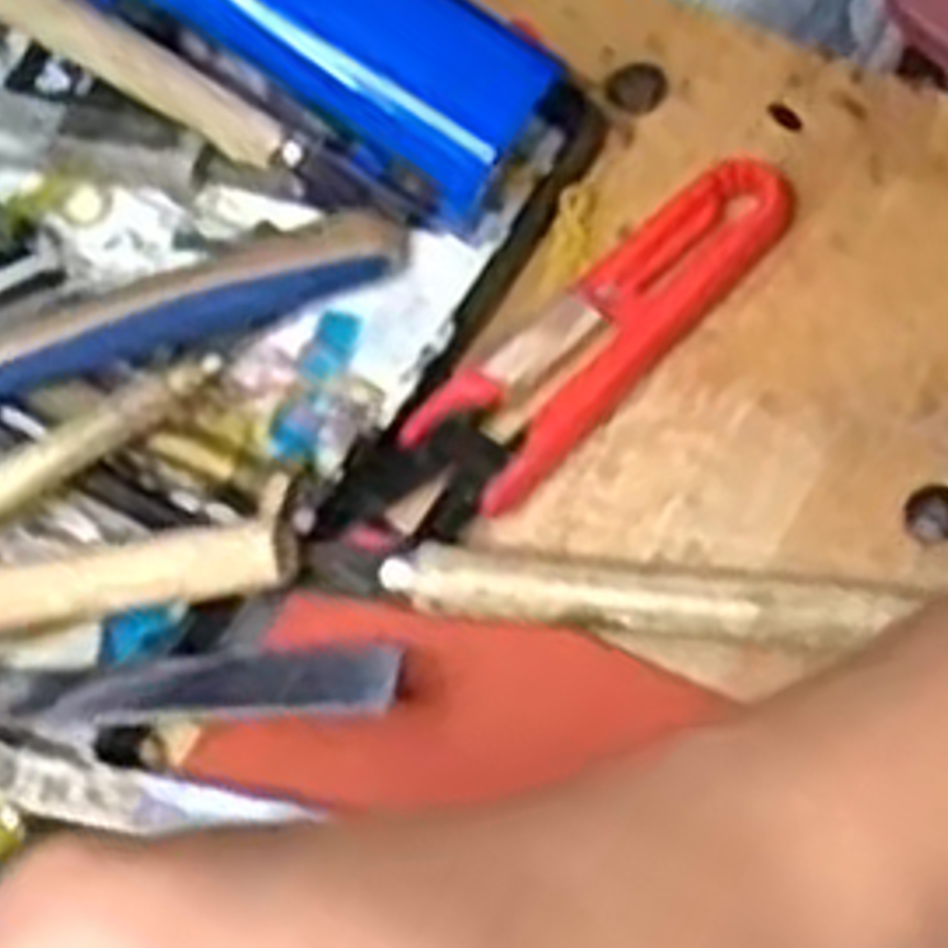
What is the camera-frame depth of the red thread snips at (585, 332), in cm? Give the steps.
Opposite edges: (361, 551), (780, 170)
Real size parallel to the image plane: about 10.1 cm
Apparent size = sqrt((780 - 361)^2 + (551 - 170)^2) = 566 px
Focal length: about 2460 px
Depth = focal length * real size / apparent size = 2460 * 10.1 / 566 = 43.9 cm
